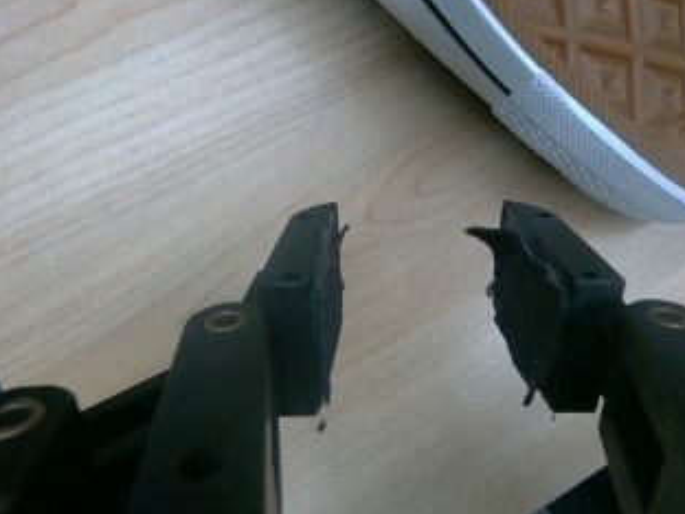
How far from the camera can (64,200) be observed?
0.192 metres

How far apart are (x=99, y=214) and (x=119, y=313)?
0.039 metres

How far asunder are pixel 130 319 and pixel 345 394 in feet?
0.284

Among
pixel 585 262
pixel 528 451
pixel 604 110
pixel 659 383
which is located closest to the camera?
pixel 659 383

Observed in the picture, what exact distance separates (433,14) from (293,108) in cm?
7.1

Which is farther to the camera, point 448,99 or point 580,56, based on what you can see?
point 448,99

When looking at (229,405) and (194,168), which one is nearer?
(229,405)

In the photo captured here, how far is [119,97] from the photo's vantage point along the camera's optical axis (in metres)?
0.194

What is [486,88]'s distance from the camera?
15.0cm

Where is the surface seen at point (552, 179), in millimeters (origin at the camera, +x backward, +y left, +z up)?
(-190, -87, 32)

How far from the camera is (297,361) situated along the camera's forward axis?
8.5 centimetres

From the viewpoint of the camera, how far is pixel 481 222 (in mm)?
189

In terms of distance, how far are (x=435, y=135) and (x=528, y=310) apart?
11.6 centimetres

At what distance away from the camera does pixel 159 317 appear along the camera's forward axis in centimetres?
18.9

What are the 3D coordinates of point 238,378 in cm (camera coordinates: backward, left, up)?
(-6.7, 1.4, -1.7)

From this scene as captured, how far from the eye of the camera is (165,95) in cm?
19.4

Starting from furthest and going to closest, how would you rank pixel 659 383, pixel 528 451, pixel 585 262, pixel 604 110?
1. pixel 528 451
2. pixel 604 110
3. pixel 585 262
4. pixel 659 383

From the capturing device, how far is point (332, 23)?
195mm

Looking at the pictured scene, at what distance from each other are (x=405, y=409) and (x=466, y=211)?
0.082 metres

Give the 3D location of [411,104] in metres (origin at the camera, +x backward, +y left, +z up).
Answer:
(-0.192, -0.029, 0.062)

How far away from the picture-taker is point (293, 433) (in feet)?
0.606

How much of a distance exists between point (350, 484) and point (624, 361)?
0.140 meters

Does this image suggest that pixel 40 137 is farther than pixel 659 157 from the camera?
Yes
